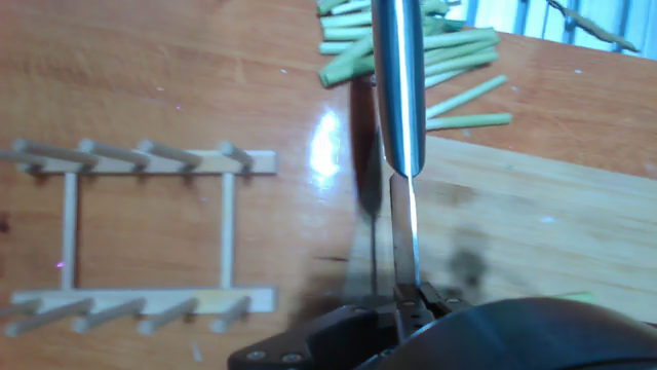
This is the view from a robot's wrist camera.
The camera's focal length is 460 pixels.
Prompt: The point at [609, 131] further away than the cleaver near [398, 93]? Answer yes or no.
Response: yes

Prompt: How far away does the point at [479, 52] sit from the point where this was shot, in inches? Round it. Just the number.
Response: 16

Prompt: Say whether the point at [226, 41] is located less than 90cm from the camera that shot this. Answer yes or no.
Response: yes

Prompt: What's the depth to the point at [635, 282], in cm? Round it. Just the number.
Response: 38

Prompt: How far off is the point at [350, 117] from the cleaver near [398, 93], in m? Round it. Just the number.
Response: 0.21

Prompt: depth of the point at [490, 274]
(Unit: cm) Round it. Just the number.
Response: 38

